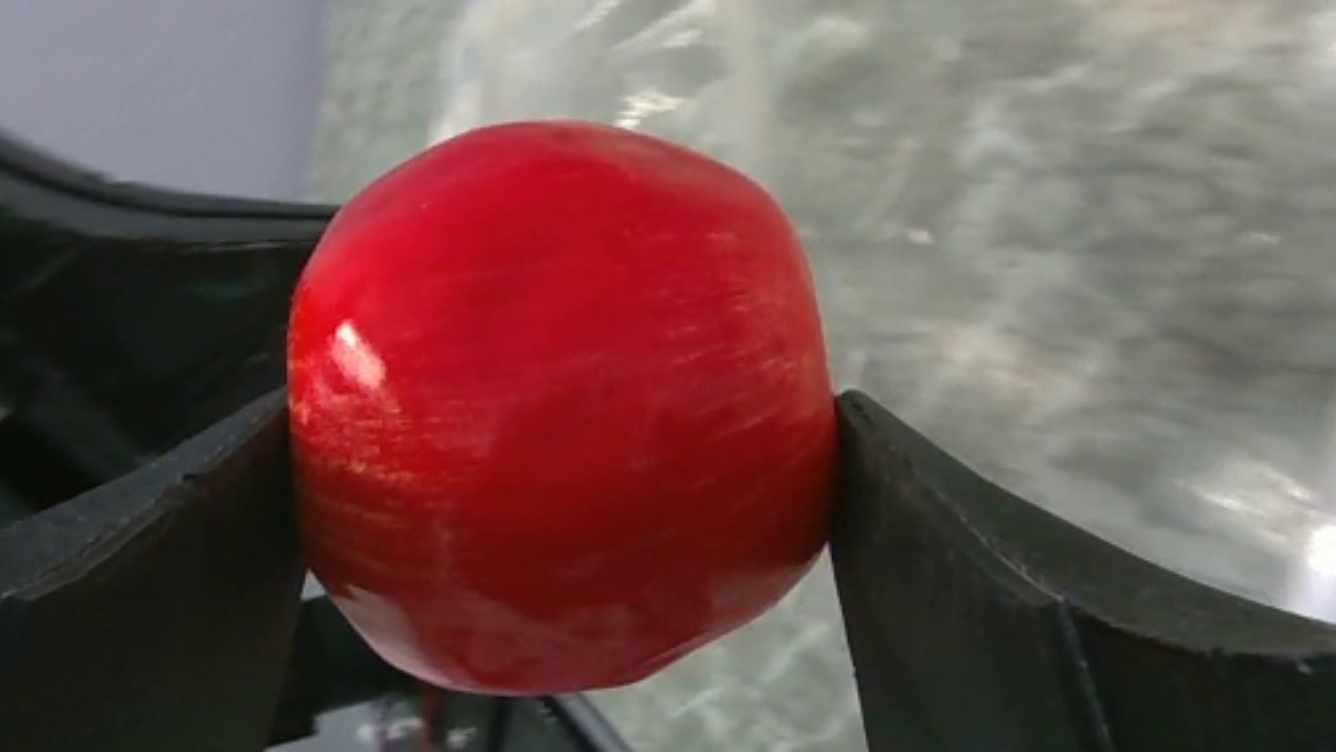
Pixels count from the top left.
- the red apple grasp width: 6.5 centimetres
